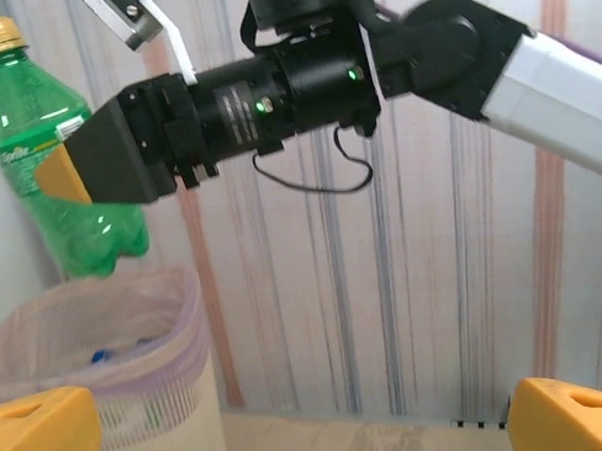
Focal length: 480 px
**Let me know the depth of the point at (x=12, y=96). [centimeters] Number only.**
26.9

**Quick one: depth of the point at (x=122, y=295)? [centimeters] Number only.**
68.0

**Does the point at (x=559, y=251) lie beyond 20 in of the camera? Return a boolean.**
True

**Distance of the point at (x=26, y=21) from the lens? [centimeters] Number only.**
71.3

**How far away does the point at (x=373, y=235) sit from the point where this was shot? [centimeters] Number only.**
71.5

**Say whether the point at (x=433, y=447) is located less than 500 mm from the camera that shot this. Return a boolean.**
False

